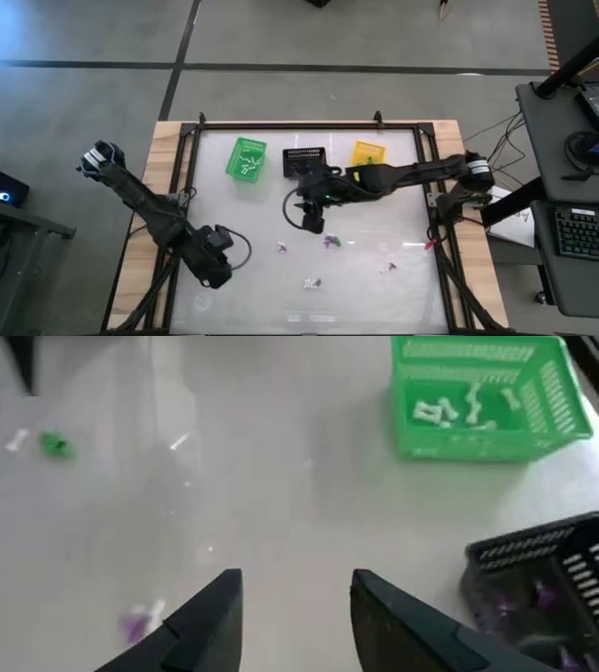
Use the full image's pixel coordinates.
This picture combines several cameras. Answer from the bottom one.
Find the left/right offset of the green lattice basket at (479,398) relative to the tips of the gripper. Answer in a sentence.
The lateral shift required before the jaws line up with the green lattice basket at (479,398) is 19.5 cm to the right.
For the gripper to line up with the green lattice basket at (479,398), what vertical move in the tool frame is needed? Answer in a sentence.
The end-effector-frame vertical offset from the gripper line to the green lattice basket at (479,398) comes out to 2.5 cm up.
